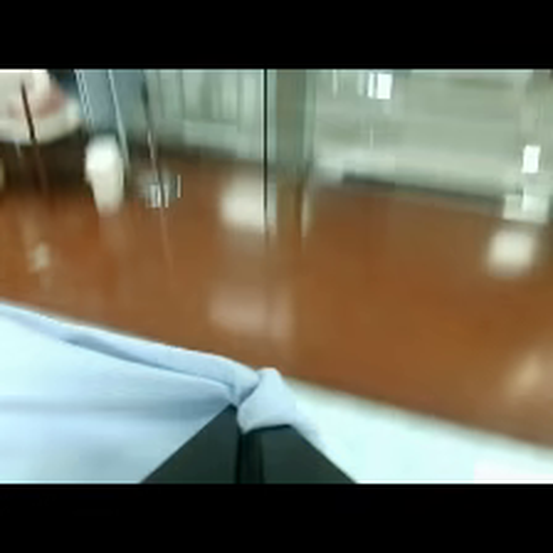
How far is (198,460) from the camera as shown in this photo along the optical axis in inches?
5.59
